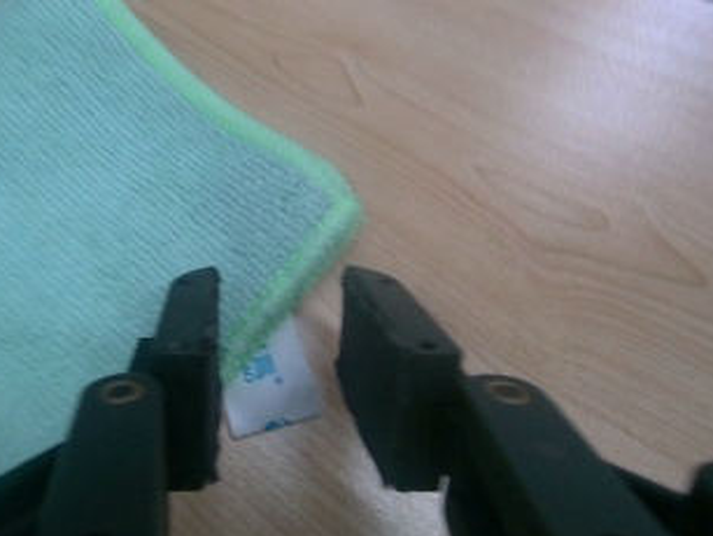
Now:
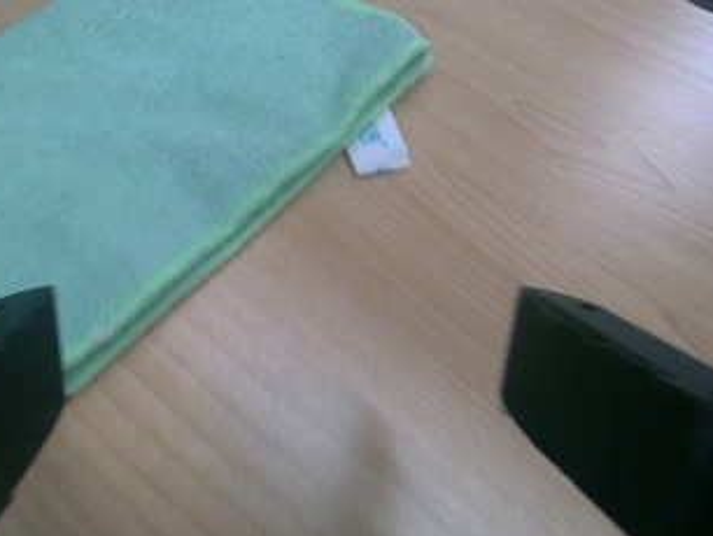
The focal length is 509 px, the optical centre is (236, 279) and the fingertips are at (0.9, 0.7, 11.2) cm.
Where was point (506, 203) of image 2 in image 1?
[479, 340]
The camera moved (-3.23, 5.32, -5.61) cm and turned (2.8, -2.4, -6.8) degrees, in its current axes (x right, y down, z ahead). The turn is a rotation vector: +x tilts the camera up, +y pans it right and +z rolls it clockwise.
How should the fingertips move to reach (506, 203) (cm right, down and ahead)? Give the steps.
In image 1: (479, 340)
Lens distortion: small
Without the rotation = (479, 340) rotated by (-2.8, 2.4, 6.8) degrees = (497, 397)
Shift in y = 397 - 203 = 194 px
Pixels from centre = 397 - 279 = 118 px
Depth = (focal length · move down - pixels from centre · move ahead) / shift = (509 · 5.32 - 118 · (-5.61)) / 194 = (2707.88 - (-661.98)) / 194 = 3369.86 / 194 = 17.4 cm
Right of the camera = (x - centre x) · depth / focal length = (506 - 236) · 17.4 / 509 = 9.2 cm
Down from the camera = (y - centre y) · depth / focal length = (203 - 279) · 17.4 / 509 = -2.6 cm
From the fingertips = (right, down, depth) - fingertips = (9.2, -2.6, 17.4) - (0.9, 0.7, 11.2) = (8.3, -3.3, 6.2) cm
Is that point where the fingertips would close? no
